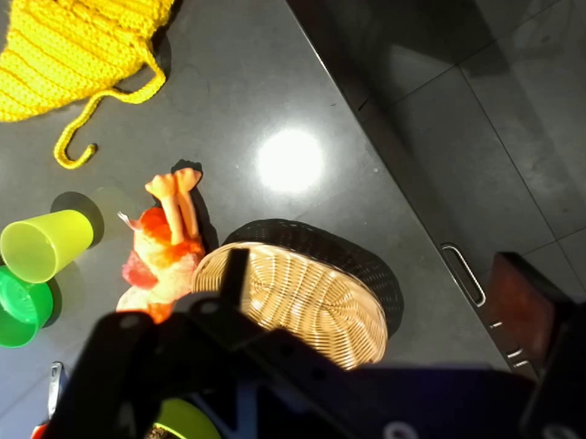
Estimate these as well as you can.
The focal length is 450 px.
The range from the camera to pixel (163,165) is 53 centimetres.
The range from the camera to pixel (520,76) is 129 centimetres.
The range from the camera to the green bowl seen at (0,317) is 64 centimetres.
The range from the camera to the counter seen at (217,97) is 49 centimetres.
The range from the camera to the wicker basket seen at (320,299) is 53 centimetres.
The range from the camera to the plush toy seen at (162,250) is 49 centimetres.
